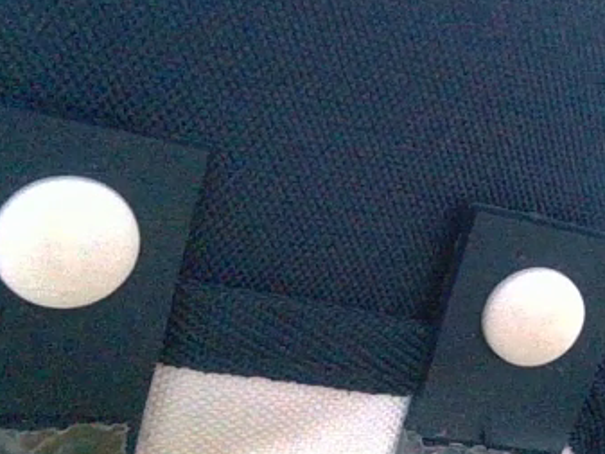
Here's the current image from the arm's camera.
- What's the length of the vector from the point at (x=354, y=232) to the white panel at (x=302, y=438)? Use cm. Answer in a sentence.
- The 3D distance between the point at (x=354, y=232) and the white panel at (x=302, y=438) comes to 2.7 cm.
- the depth at the white panel at (x=302, y=438)? Use cm. Answer in a sentence.
- Relative to the camera, the white panel at (x=302, y=438) sits at a depth of 9.1 cm.
- Is the point at (x=352, y=115) less than 16 cm from the camera? Write 1 for yes and 0 for no.
- 1
- How far back from the lens is the point at (x=435, y=42)? Use cm. Answer in a sentence.
- The range from the camera to the point at (x=435, y=42) is 9.2 cm.
- What's the straight distance from the point at (x=390, y=232) over to the point at (x=417, y=45)? Use cm. Answer in a sentence.
- Measured in 3D, the distance from the point at (x=390, y=232) to the point at (x=417, y=45) is 2.5 cm.
- Where along the depth axis is the point at (x=417, y=45), counting from the camera? Use cm. Answer in a sentence.
- The point at (x=417, y=45) sits 9.1 cm from the camera.
- Please determine how far apart the point at (x=331, y=155) and the point at (x=352, y=115) are. Use cm. Answer in a sentence.
- distance from the point at (x=331, y=155) to the point at (x=352, y=115) is roughly 0.6 cm
